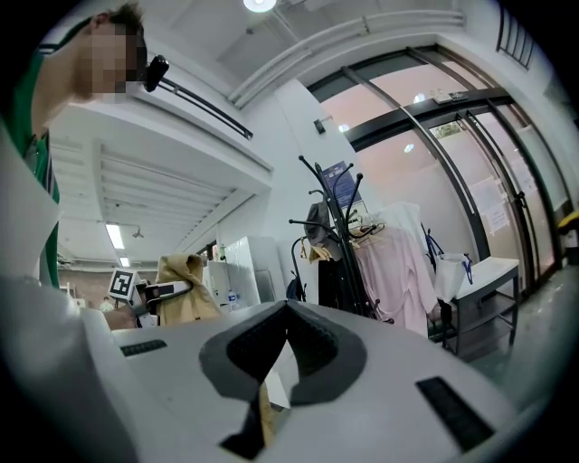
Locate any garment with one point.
188,308

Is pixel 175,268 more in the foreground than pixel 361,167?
Yes

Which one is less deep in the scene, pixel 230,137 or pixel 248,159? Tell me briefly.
Measured from the camera, the closer of pixel 230,137 and pixel 248,159 is pixel 230,137.

